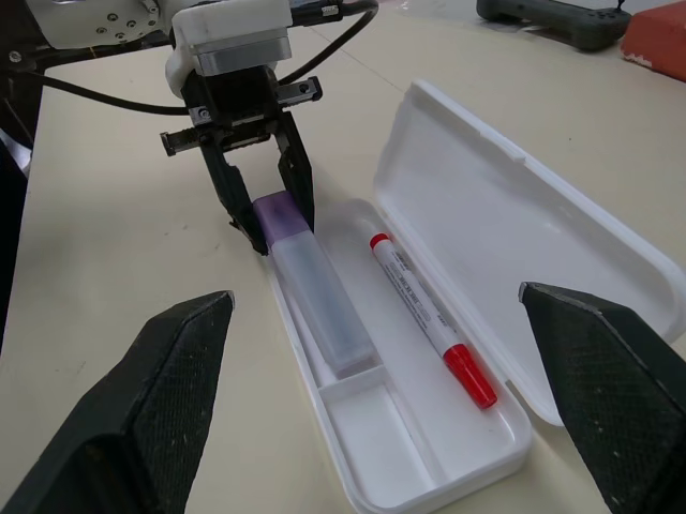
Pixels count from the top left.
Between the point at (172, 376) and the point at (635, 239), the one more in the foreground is the point at (172, 376).
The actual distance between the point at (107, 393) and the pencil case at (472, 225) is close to 0.200 m.
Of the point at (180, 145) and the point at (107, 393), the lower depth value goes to the point at (107, 393).
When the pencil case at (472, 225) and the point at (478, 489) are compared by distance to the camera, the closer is the point at (478, 489).
